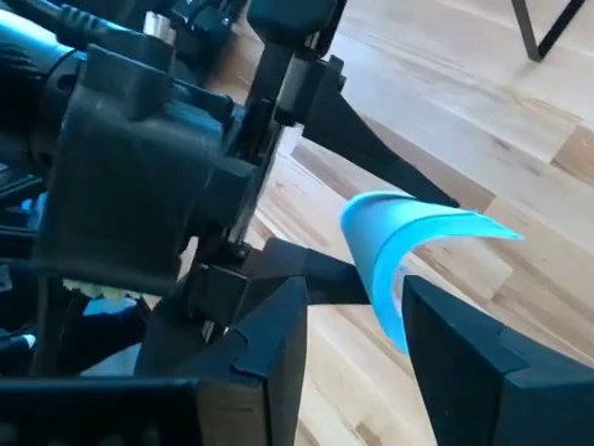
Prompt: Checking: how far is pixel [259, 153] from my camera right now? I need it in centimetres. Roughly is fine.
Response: 15 centimetres.

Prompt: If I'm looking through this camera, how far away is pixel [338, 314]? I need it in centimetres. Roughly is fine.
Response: Roughly 42 centimetres from the viewpoint.

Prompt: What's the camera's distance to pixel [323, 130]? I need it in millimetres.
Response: Approximately 148 millimetres.

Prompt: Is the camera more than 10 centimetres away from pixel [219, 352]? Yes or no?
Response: No.

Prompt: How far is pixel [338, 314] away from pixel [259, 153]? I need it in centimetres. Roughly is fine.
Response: The distance is about 30 centimetres.

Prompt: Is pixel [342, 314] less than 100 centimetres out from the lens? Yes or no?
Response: Yes.

